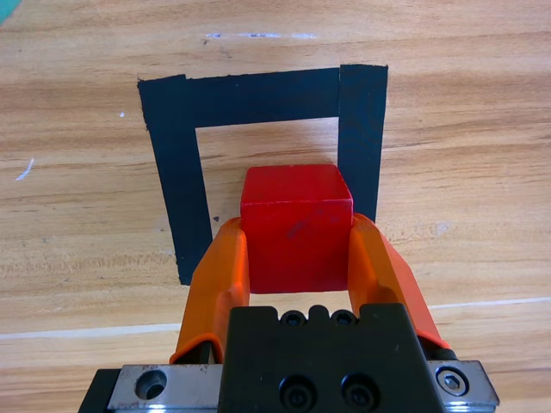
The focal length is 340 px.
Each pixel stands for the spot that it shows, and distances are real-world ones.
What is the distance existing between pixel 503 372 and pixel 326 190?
0.199 m

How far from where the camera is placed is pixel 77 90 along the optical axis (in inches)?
5.45

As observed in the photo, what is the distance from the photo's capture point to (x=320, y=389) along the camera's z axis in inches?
2.47

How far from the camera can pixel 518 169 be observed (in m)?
0.160

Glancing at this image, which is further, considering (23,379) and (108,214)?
(23,379)

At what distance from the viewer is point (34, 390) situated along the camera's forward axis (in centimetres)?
21.3

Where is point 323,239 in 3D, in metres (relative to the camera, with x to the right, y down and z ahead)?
(0.018, 0.011, 0.125)

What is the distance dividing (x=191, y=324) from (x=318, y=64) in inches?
4.30

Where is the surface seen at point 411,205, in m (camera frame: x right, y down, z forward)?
(0.068, -0.002, 0.166)

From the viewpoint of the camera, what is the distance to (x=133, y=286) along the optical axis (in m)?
0.182

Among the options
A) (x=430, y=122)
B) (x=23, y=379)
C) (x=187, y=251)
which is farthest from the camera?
(x=23, y=379)

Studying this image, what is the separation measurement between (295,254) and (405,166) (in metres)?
0.071

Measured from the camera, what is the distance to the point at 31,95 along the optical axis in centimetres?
13.8

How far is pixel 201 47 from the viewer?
0.133 metres

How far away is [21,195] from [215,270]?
11.6cm

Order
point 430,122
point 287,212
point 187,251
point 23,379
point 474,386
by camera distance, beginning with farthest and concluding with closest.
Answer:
point 23,379, point 187,251, point 430,122, point 287,212, point 474,386

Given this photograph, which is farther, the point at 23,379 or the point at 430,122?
the point at 23,379

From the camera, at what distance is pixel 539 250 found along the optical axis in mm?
181

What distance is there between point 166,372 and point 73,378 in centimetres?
18.1

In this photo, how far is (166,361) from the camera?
207 mm

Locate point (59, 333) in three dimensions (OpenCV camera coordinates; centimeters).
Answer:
(-12.5, 7.2, 19.4)

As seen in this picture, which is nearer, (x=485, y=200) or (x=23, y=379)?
(x=485, y=200)

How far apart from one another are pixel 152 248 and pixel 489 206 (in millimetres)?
171
